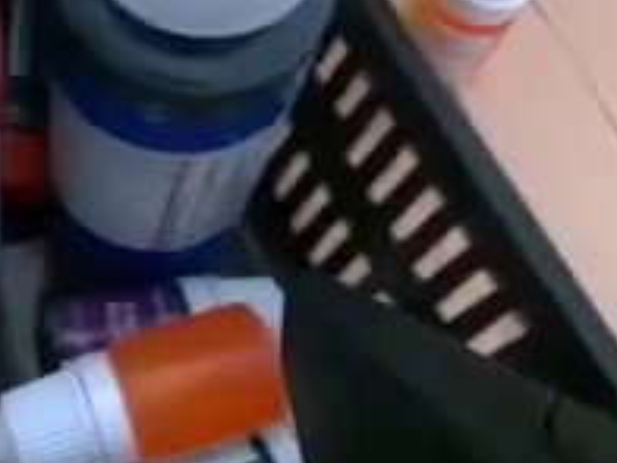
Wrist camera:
> Which of point (23, 177) and point (382, 436) is the camera farther from?
point (23, 177)
> Measured from the camera, is point (319, 297) farther than point (514, 348)? (Y/N)
N
> Is the gap between the camera and point (83, 1) smaller than 50mm? (Y/N)
N
